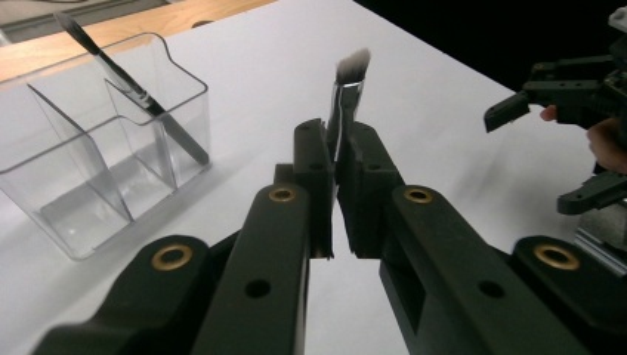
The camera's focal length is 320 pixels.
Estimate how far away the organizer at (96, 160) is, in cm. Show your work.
True span ≈ 13.1 cm
Edge pixels: (9, 197), (181, 68)
Apparent span = √((181 − 9)² + (197 − 68)²) = 215 px
Distance from the camera = focal length × true span / apparent span = 320 × 13.1 / 215 = 19.5 cm
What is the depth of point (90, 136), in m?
0.169
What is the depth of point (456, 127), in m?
0.399
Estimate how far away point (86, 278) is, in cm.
21.7
